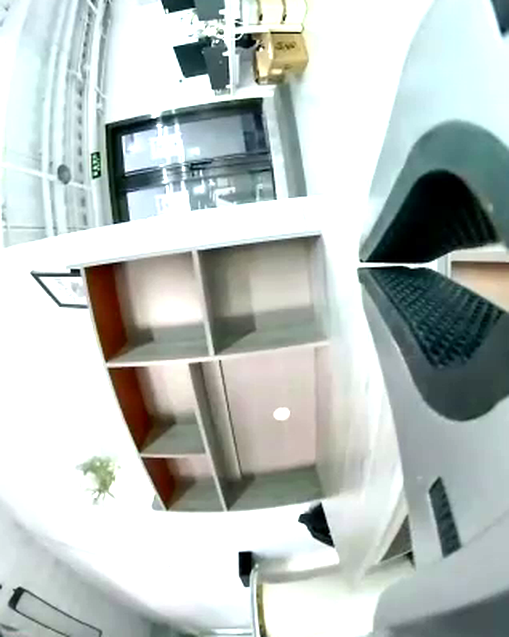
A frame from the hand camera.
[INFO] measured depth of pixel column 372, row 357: 38 cm
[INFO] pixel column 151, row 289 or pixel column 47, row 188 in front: pixel column 151, row 289
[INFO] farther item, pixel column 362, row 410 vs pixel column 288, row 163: pixel column 288, row 163
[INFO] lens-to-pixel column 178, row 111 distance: 269 cm
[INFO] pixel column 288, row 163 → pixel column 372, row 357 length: 356 cm
